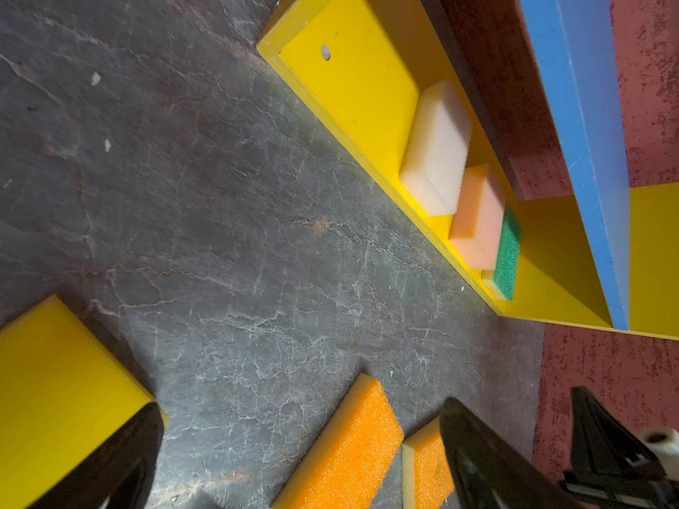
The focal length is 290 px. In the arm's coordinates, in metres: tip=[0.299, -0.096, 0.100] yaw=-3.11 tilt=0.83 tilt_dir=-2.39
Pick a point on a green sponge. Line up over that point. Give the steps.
Green sponge: at (501, 278)
Where the gripper would land: (196, 352)
Error right in the picture ≈ 0.410 m
Error up in the picture ≈ 0.029 m
Picture right, in the arm's axes = (cos(yaw), sin(yaw)) = (cos(-3.11), sin(-3.11)) = (-1.000, -0.032)
Picture up, in the arm's axes = (-sin(yaw), cos(yaw)) = (0.032, -1.000)
Move = error right * picture right + error up * picture up = 0.410 * (-1.000, -0.032) + 0.029 * (0.032, -1.000) = (-0.409, -0.042) m
Goal = tip + move = (0.299, -0.096) + (-0.409, -0.042) = (-0.110, -0.138) m
Length of the move = sqrt((-0.409)^2 + (-0.042)^2) = 0.411 m
Lined up to begin with (within 0.02 m)? 0.411 >= 0.02, so no
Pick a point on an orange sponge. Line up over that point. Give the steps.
Orange sponge: at (475, 228)
Where the gripper would land: (196, 352)
Error right in the picture ≈ 0.297 m
Error up in the picture ≈ 0.085 m
Picture right, in the arm's axes = (cos(yaw), sin(yaw)) = (cos(-3.11), sin(-3.11)) = (-1.000, -0.032)
Picture up, in the arm's axes = (-sin(yaw), cos(yaw)) = (0.032, -1.000)
Move = error right * picture right + error up * picture up = 0.297 * (-1.000, -0.032) + 0.085 * (0.032, -1.000) = (-0.294, -0.095) m
Goal = tip + move = (0.299, -0.096) + (-0.294, -0.095) = (0.005, -0.191) m
Length of the move = sqrt((-0.294)^2 + (-0.095)^2) = 0.309 m
Lined up to begin with (within 0.02 m)? 0.309 >= 0.02, so no
